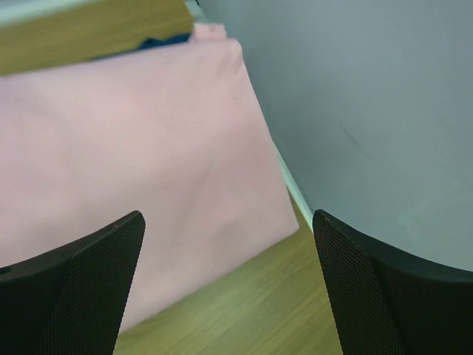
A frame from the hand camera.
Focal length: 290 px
(1) Moving forward 11 inches along where it's aimed, does the hand stay short of the pink t-shirt at pixel <133, 125>? True or false?
Solution: False.
